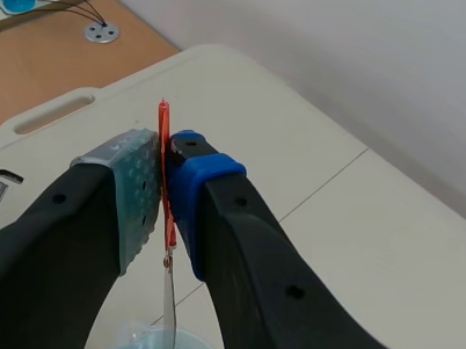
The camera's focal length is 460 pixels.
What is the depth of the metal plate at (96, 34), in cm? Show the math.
True size: about 7.5 cm
Edge pixels: (84, 32), (118, 32)
Apparent size = 118 - 84 = 34 px
Distance = focal length * true size / apparent size = 460 * 7.5 / 34 = 101.5 cm
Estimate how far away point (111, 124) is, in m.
0.537
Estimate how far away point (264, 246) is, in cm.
7.5
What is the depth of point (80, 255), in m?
0.088
